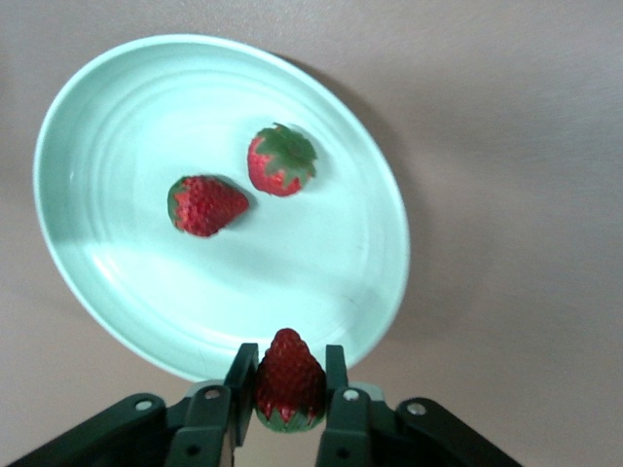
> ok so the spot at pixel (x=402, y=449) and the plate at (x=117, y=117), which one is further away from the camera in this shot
The plate at (x=117, y=117).
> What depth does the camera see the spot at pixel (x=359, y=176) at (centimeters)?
18 cm.
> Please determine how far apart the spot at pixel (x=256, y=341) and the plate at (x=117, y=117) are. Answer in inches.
6 in.
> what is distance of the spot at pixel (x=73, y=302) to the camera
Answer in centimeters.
27 cm.
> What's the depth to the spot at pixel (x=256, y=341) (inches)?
9 in.
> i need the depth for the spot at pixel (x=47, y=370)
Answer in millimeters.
308 mm.
